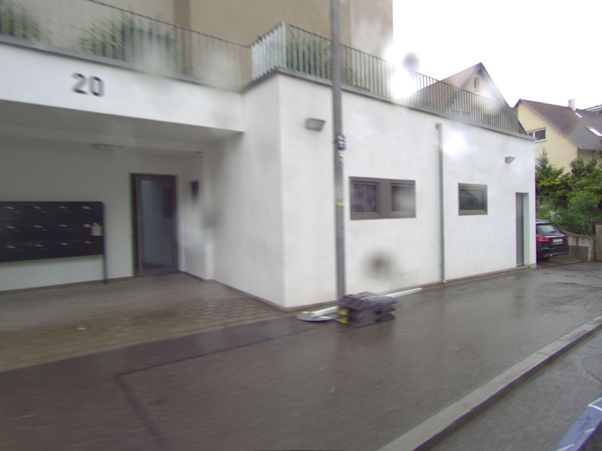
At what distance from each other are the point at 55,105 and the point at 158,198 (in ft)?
18.0

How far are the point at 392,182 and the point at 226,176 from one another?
315 centimetres

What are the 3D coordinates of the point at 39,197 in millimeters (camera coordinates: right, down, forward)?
(-4702, -489, 6712)

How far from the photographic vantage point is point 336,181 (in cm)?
536

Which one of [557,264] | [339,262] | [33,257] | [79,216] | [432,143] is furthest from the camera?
[557,264]

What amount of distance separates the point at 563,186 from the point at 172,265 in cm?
1986

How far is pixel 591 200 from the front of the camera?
13.6m

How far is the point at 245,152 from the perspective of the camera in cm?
629

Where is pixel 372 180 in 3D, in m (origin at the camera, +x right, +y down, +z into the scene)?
(1.29, -0.79, 6.72)

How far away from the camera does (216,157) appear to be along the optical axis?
7195 mm

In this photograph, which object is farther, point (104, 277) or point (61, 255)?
point (104, 277)

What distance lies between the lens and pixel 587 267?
11.2 meters

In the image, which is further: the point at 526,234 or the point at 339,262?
the point at 526,234

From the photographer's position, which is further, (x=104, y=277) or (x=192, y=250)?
(x=192, y=250)

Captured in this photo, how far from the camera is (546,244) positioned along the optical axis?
1197cm

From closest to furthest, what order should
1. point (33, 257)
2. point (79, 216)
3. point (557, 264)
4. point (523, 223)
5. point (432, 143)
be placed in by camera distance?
1. point (33, 257)
2. point (79, 216)
3. point (432, 143)
4. point (523, 223)
5. point (557, 264)

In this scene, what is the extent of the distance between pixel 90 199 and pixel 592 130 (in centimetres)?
3946

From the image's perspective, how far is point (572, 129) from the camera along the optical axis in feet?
101

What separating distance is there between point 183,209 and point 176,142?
1779 millimetres

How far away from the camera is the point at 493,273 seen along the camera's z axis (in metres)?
9.61

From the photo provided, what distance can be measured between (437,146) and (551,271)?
5.32 meters

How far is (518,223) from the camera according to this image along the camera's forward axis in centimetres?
1100

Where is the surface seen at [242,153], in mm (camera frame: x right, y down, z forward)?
(-1005, -1186, 6392)
